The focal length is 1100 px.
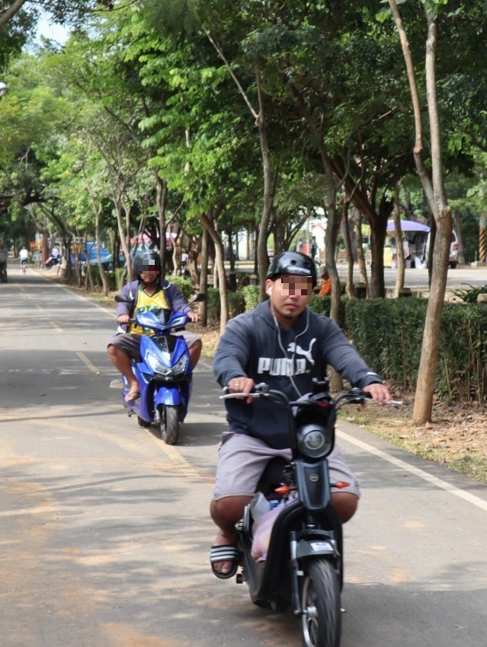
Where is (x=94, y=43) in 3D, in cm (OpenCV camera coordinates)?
(-305, -573, 2234)

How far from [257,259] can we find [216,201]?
3.49m

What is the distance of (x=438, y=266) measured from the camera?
11.5 metres

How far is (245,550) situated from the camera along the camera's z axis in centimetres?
514

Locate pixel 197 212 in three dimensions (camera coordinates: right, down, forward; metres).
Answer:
(-0.93, -2.22, 21.94)

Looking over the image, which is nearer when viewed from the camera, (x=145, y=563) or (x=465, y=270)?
(x=145, y=563)

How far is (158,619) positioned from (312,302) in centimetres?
1276

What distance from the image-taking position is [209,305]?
88.5 ft

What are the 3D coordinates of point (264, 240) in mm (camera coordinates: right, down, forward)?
(344, -1393, 18288)

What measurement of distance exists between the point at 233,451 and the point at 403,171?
1691 cm

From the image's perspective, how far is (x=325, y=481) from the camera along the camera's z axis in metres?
4.61

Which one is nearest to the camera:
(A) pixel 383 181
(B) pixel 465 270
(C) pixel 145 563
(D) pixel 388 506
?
(C) pixel 145 563

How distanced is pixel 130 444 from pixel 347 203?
41.6 feet

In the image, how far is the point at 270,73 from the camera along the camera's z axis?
15.8m

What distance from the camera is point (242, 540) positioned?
204 inches

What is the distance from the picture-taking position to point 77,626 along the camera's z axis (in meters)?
5.14

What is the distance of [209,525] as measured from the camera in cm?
711

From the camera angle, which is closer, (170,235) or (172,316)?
(172,316)

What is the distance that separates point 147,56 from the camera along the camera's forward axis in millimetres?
19333

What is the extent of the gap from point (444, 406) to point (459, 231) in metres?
55.5

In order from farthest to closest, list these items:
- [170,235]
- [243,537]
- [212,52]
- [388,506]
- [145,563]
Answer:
1. [170,235]
2. [212,52]
3. [388,506]
4. [145,563]
5. [243,537]

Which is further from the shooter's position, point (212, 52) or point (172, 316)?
point (212, 52)

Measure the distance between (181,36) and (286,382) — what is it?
1333cm
